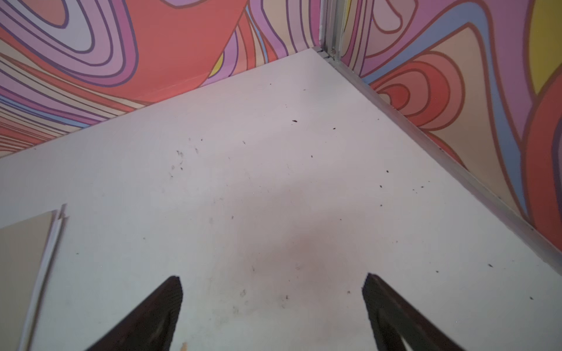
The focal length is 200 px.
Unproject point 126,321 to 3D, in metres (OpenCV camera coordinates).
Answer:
(-0.050, 0.047, 0.067)

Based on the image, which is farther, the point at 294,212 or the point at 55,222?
the point at 55,222

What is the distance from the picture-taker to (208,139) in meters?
0.321

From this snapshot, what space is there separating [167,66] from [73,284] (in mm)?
352

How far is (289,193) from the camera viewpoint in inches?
9.61

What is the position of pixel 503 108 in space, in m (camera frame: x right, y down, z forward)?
(0.239, -0.064, 0.203)

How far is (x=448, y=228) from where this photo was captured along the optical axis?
0.197 metres

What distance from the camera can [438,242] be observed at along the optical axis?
19.1cm

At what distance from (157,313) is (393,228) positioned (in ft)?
0.699

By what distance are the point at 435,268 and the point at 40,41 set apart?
1.946 ft

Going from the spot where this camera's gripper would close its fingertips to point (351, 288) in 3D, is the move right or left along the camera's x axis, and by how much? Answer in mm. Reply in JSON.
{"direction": "right", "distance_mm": 74}

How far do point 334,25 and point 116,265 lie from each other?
1.712 feet

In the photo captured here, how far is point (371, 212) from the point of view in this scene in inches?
8.51

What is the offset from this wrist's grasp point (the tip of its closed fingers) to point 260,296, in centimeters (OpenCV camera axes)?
(-1.0, 5.7, 9.3)

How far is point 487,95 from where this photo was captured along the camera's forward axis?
21.1 centimetres

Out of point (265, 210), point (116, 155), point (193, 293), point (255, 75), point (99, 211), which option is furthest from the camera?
point (255, 75)

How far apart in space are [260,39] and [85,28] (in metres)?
0.288

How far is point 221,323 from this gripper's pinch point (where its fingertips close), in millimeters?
123

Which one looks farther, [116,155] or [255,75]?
[255,75]

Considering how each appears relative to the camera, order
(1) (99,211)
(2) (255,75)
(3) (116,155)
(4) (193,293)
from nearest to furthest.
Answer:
(4) (193,293), (1) (99,211), (3) (116,155), (2) (255,75)

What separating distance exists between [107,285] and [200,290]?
0.354 feet

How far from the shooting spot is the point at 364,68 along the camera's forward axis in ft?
1.213

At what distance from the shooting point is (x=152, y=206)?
10.40 inches

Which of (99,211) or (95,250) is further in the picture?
(99,211)

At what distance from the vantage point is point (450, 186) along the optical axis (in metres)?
0.220

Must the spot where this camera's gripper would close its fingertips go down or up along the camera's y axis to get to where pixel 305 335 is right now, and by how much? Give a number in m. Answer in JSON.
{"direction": "down", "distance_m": 0.077}

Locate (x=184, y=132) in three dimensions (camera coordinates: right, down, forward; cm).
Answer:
(-15.0, -6.9, 33.9)
